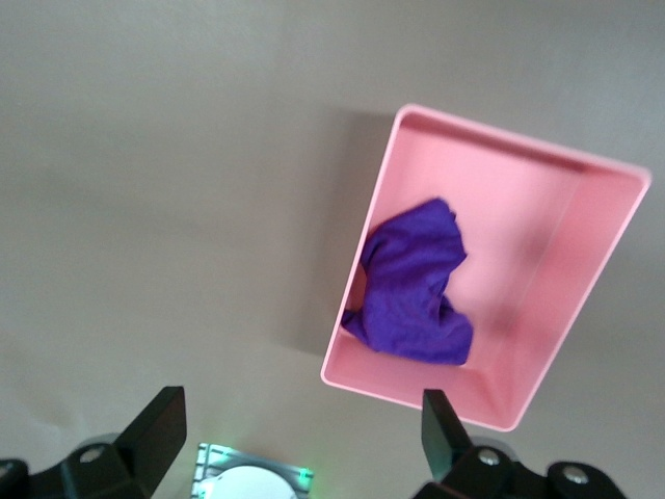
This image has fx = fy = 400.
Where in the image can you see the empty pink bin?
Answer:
Empty pink bin not visible
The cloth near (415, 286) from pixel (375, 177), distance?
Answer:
14.0 cm
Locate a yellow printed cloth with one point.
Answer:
Can't see any yellow printed cloth
